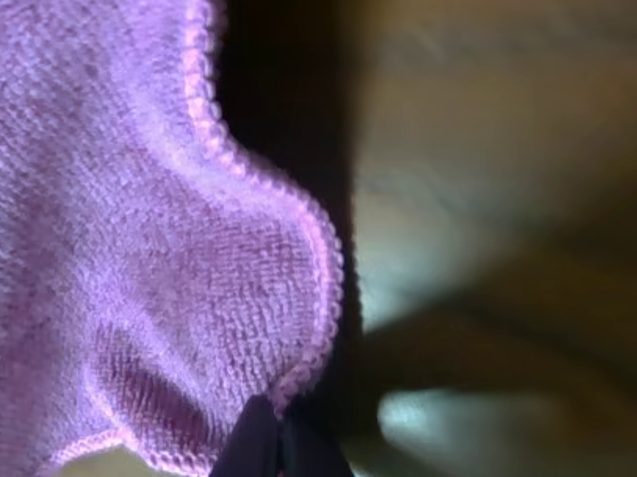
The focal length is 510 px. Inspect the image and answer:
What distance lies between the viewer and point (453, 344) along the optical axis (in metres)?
0.08

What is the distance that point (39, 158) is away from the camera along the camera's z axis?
0.345 ft

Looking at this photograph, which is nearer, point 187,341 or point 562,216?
point 562,216

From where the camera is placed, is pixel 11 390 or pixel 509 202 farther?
pixel 11 390

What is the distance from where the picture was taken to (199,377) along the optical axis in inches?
3.90

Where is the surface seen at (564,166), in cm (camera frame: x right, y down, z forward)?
(3.0, -0.9, 6.5)

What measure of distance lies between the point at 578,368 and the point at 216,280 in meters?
0.06

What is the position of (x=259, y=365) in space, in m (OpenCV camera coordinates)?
(-0.011, 0.023, 0.092)

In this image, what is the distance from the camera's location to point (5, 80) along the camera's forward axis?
0.10m

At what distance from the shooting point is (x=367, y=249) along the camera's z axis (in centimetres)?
8.0

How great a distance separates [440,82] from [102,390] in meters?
0.10

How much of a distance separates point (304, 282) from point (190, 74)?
0.132 feet

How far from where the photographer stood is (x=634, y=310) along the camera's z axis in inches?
2.54

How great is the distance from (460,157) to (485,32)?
16 mm

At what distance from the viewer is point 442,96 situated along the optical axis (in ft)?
0.23

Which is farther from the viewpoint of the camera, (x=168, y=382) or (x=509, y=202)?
(x=168, y=382)

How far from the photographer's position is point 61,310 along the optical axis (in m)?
0.11

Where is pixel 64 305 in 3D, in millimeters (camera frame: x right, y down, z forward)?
(-60, 16, 114)

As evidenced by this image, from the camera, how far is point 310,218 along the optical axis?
81mm

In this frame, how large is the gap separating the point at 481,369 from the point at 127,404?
0.07 meters
